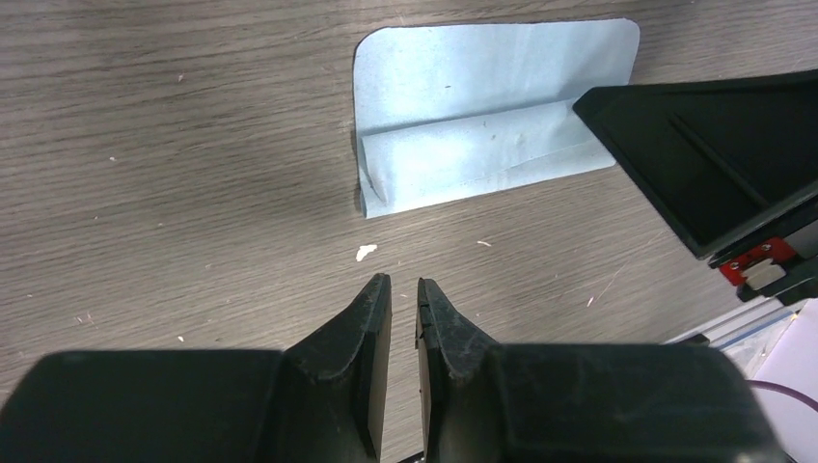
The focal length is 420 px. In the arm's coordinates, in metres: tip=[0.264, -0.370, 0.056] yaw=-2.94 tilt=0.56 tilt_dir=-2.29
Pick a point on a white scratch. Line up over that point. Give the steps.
White scratch: at (365, 250)
Spot straight below the gripper: (362, 233)
Offset right in the picture ≈ 0.000 m
Offset up in the picture ≈ -0.009 m
Picture right, in the arm's axes = (cos(yaw), sin(yaw)) = (cos(-2.94), sin(-2.94)) = (-0.980, -0.200)
Picture up, in the arm's axes = (-sin(yaw), cos(yaw)) = (0.200, -0.980)
Move = offset right * picture right + offset up * picture up = 0.000 * (-0.980, -0.200) + (-0.009) * (0.200, -0.980) = (-0.002, 0.009) m
New position = tip + move = (0.264, -0.370) + (-0.002, 0.009) = (0.262, -0.361) m
Distance to move = sqrt((-0.002)^2 + 0.009^2) = 0.009 m
Lined up to begin with (within 0.02 m)? 0.009 < 0.02, so yes
